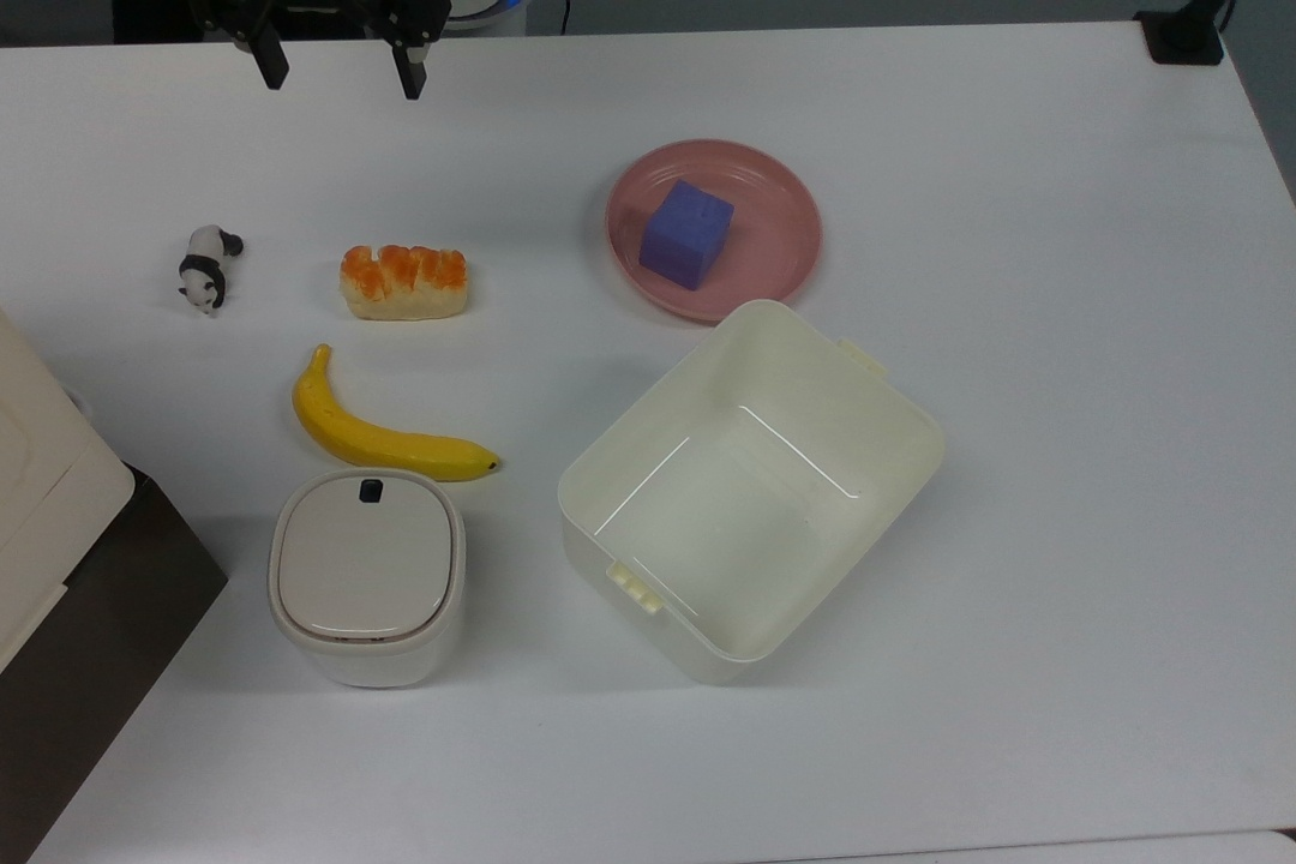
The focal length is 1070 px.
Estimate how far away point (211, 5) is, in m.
0.615
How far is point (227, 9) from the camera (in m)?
0.627
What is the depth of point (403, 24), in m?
0.603
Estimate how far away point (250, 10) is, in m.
0.603
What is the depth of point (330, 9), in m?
0.596
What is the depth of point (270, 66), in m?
0.652
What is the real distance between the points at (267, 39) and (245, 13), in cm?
3.8
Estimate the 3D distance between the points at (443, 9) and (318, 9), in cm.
7.0
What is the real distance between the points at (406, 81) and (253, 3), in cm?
9.3
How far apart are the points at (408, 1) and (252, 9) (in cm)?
9.5
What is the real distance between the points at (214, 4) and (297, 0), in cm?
5.6
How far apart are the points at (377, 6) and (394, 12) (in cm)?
2.0
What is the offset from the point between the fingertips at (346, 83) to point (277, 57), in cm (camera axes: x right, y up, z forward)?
-4.2, 1.6, 0.0
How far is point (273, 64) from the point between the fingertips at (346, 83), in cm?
4.6
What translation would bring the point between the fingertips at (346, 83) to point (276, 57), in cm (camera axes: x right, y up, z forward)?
-4.3, 1.6, 0.0
